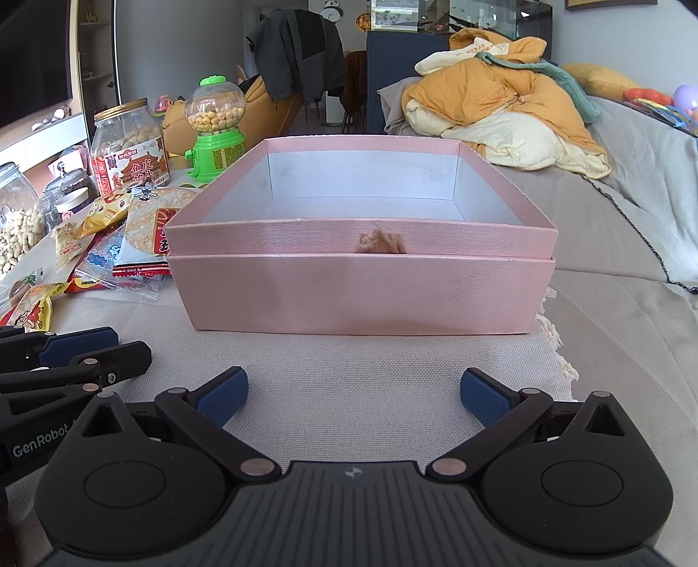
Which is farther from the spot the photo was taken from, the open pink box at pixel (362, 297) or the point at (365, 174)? point at (365, 174)
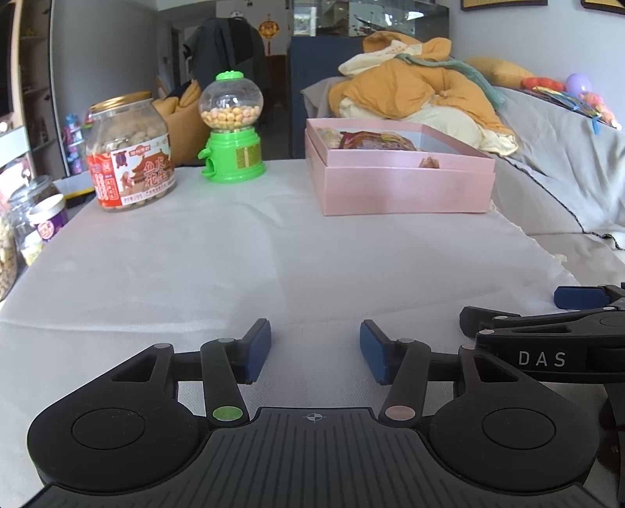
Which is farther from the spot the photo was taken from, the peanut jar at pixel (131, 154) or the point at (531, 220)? point at (531, 220)
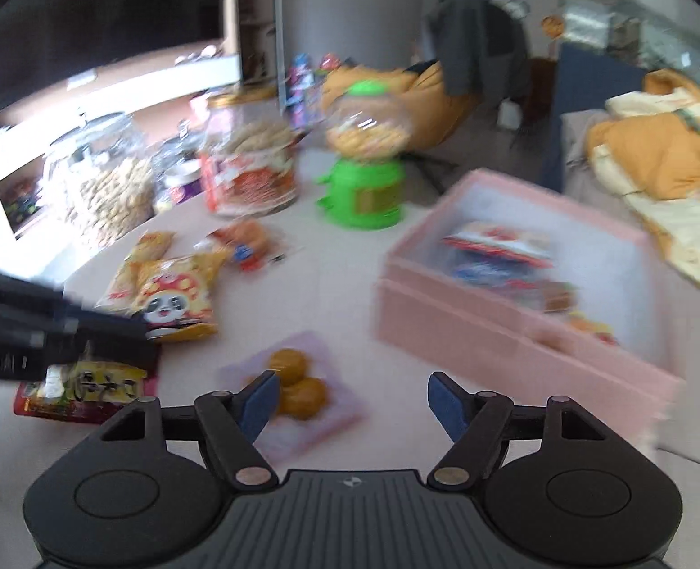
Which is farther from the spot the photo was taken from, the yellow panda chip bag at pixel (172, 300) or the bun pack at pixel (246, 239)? bun pack
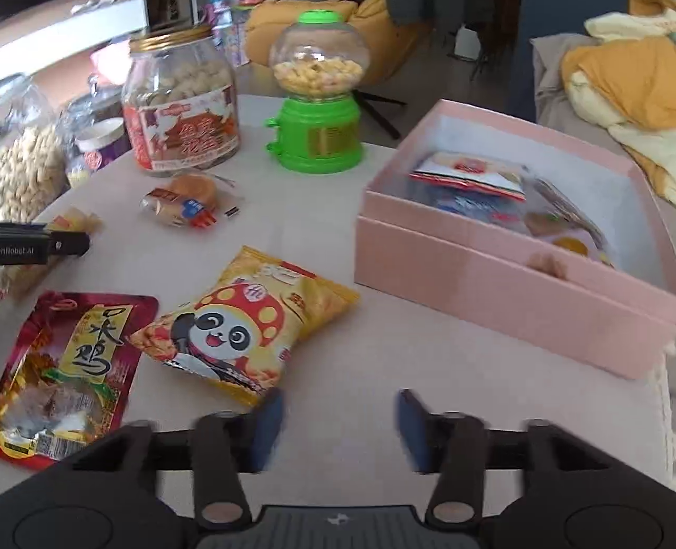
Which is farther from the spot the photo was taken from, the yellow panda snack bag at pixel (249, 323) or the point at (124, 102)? point at (124, 102)
